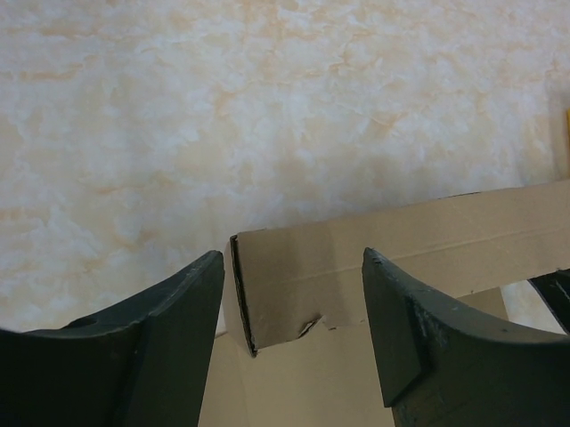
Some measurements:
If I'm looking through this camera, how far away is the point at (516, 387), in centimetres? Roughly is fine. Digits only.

5

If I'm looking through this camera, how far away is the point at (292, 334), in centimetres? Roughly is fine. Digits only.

17

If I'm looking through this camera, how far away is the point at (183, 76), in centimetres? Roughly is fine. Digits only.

38

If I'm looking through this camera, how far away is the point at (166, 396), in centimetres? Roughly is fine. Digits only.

8

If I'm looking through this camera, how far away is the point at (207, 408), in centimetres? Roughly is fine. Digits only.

32

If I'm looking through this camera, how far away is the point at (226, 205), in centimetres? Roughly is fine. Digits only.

36

